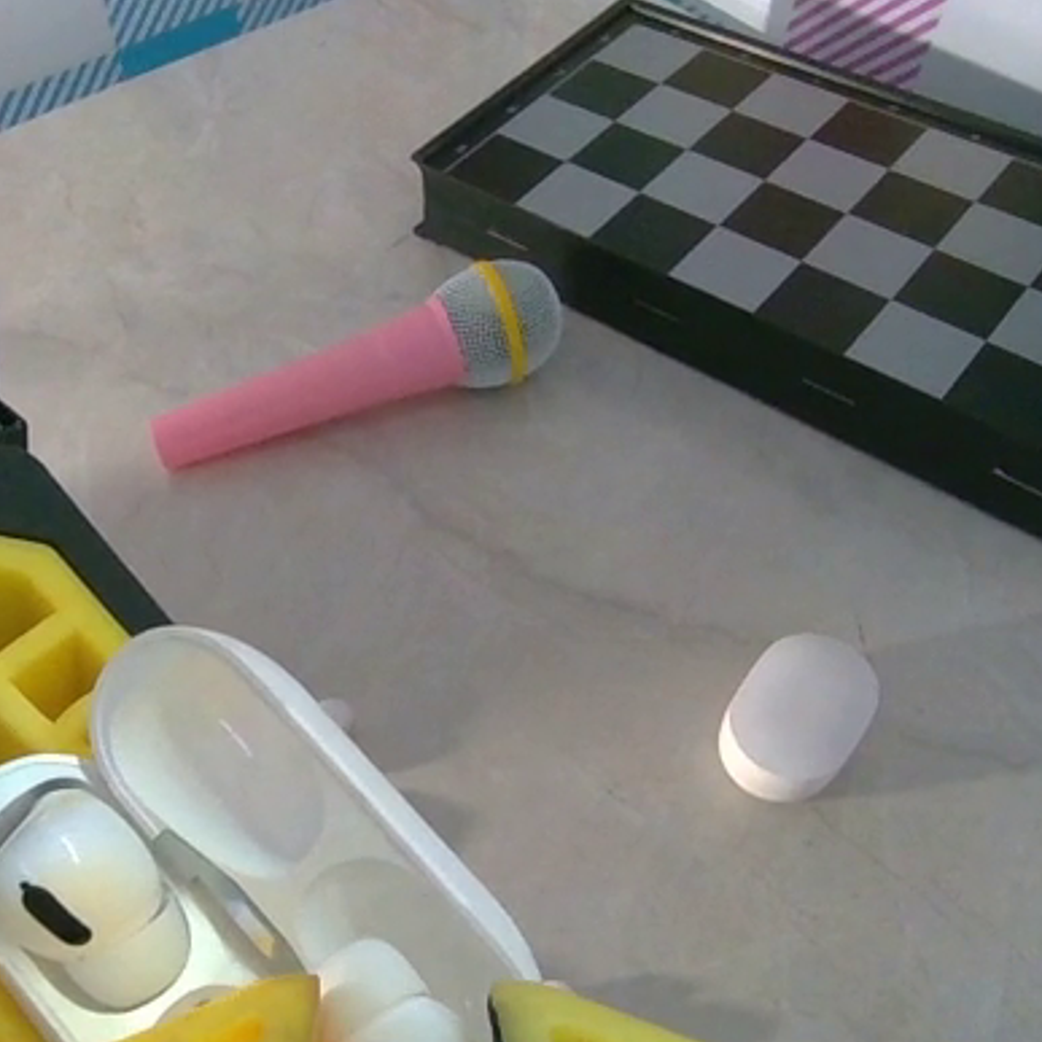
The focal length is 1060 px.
Would moving the earbud at x=76, y=892 a bit to the right, as the camera sees it, bring it sideways closer to the pink microphone? Answer: yes
Sweeping a vertical line from the image's left edge toward its right, would it reach the earbud at x=76, y=892 before the pink microphone? Answer: yes
Suppose a depth sensor read the earbud at x=76, y=892 as exactly as far away as the pink microphone, and the reading for the pink microphone was accurate. Was the reading for the earbud at x=76, y=892 too high or too low? Answer: too high
Advising a photographer using on-camera flash on two matching objects: which risks being overexposed, the earbud at x=76, y=892 or the pink microphone? Answer: the earbud
